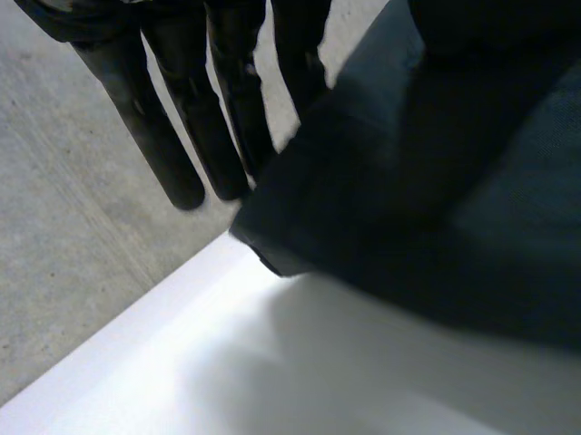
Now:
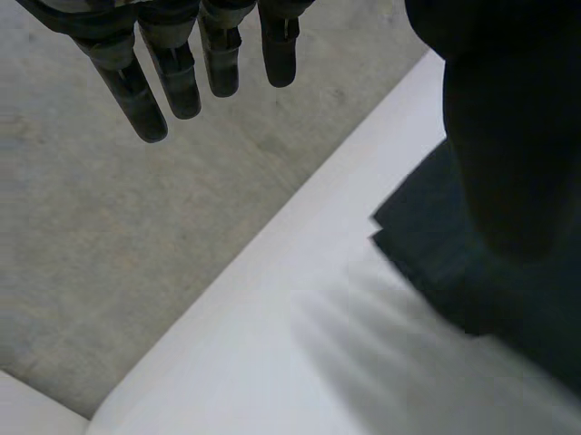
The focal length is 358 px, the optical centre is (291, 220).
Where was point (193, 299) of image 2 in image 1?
out of view
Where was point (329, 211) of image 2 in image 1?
[186, 323]
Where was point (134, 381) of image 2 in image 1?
out of view
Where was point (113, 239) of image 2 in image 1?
out of view
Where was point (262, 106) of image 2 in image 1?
[123, 156]
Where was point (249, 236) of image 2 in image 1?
[58, 352]
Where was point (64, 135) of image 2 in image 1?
out of view
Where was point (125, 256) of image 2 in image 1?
out of view
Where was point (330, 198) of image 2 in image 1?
[195, 300]
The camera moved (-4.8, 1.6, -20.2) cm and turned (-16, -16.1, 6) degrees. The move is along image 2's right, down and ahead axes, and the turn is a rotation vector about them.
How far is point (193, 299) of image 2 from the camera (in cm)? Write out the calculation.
In image 1: out of view, so can't triangulate
Depth ≈ 67.8 cm
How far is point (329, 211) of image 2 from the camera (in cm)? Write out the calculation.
In image 1: (186, 323)
Lens distortion: small
Without the rotation = (186, 323) rotated by (16, 16.1, -6) degrees = (297, 223)
Disparity in x = 297 − 329 = -32 px
Pixels from centre = 297 − 291 = 6 px
Depth = (focal length × move right − pixels from centre × move ahead) / disparity = (358 × (-4.8) − 6 × (-20.2)) / (-32) = (-1718.4 − (-121.2)) / (-32) = -1597.2 / (-32) = 49.9 cm
